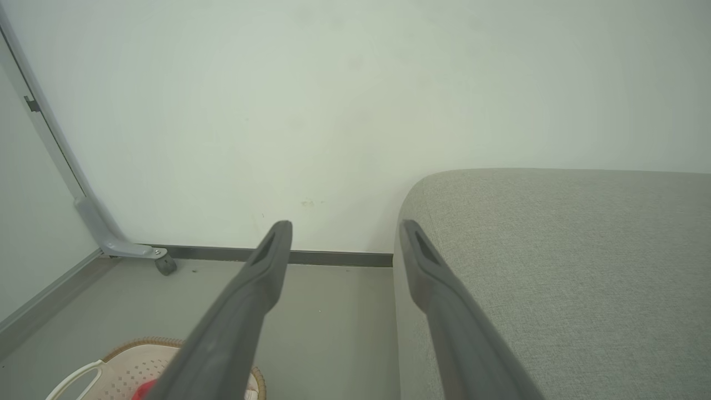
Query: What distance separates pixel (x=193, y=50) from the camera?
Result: 52.7 centimetres from the camera.
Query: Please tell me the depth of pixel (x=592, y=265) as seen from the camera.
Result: 27.4 centimetres.
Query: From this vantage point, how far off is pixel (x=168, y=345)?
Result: About 44.1 centimetres.
